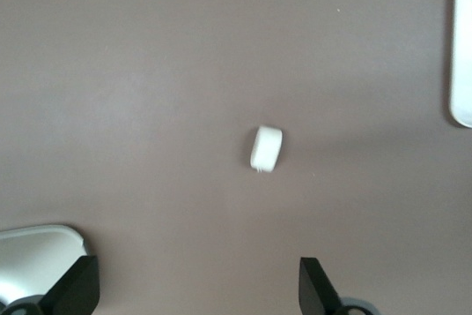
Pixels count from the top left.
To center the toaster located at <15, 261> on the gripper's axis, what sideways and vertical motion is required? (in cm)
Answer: To center the toaster located at <15, 261> on the tool axis, the gripper moves 25.7 cm to the left and 10.9 cm down.
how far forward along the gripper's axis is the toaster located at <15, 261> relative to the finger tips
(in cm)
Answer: Approx. 26.8 cm.
